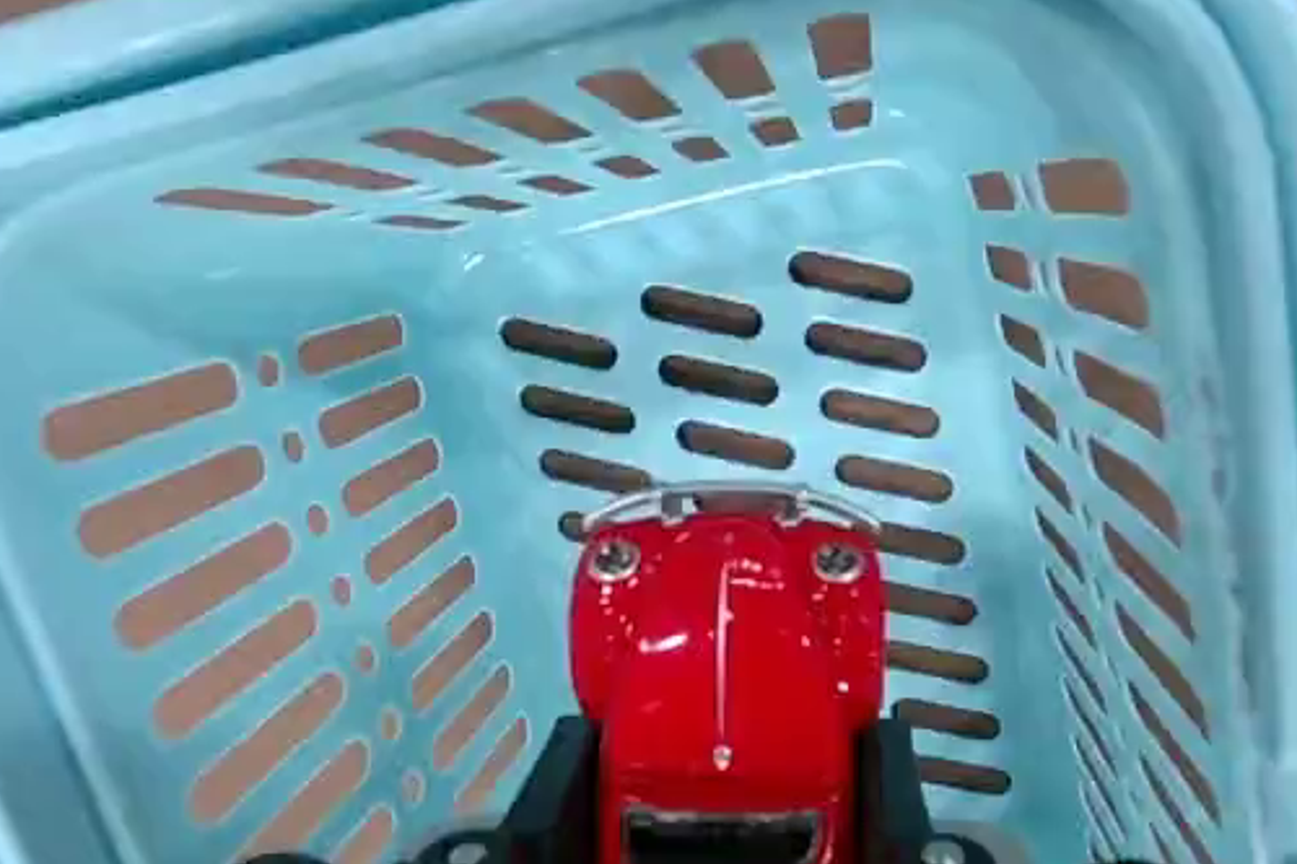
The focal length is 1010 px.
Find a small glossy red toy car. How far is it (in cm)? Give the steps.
Pixel: (725, 603)
Endpoints: (600, 768), (854, 768)
Apparent span = 854 - 600 = 254 px
Actual span ≈ 3.3 cm
Distance = focal length × actual span / apparent span = 1010 × 3.3 / 254 = 13.1 cm
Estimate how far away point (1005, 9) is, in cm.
13.9
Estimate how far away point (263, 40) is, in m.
0.13
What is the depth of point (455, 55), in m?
0.14
